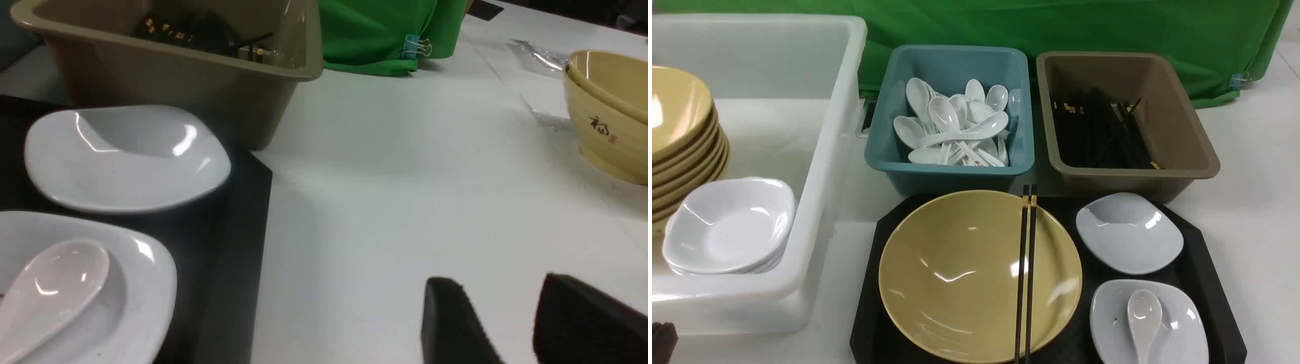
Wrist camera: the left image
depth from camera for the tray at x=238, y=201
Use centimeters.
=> 31.8 centimetres
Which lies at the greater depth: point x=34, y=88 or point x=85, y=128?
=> Point x=34, y=88
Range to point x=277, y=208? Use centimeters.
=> 36.3 centimetres
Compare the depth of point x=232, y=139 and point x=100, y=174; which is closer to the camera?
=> Point x=100, y=174
